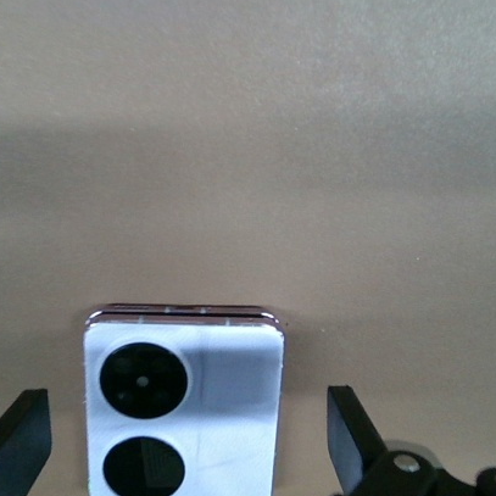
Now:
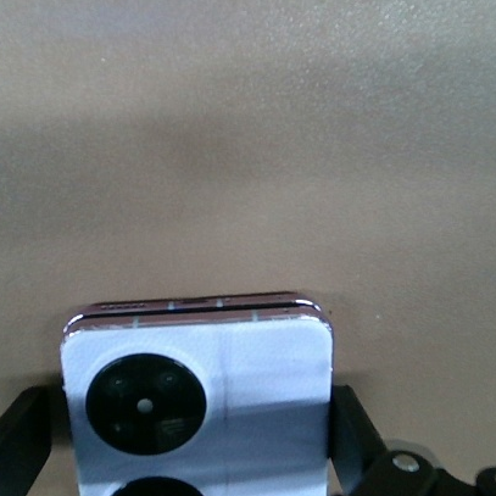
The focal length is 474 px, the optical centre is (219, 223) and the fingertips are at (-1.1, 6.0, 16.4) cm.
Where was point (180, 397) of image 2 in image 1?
[168, 377]
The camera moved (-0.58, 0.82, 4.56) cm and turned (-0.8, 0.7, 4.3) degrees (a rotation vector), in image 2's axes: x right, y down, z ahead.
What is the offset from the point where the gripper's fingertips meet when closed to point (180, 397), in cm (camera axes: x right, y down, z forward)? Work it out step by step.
Match in image 1: (168, 377)
Lens distortion: small
Without the rotation = (168, 377) rotated by (0.8, -0.7, -4.3) degrees = (174, 373)
Shift in y = 373 - 397 = -24 px
Pixels from centre = 373 - 223 = 150 px
Depth = (focal length · move down - pixels from centre · move ahead) / shift = (474 · 0.82 - 150 · 4.56) / (-24) = (388.68 - 684) / (-24) = -295.32 / (-24) = 12.3 cm
Right of the camera = (x - centre x) · depth / focal length = (180 - 219) · 12.3 / 474 = -1.0 cm
Down from the camera = (y - centre y) · depth / focal length = (397 - 223) · 12.3 / 474 = 4.5 cm
From the fingertips = (right, down, depth) - fingertips = (-1.0, 4.5, 12.3) - (-1.1, 6.0, 16.4) = (0.1, -1.5, -4.1) cm
If I closed now, would that point be between the fingertips? no
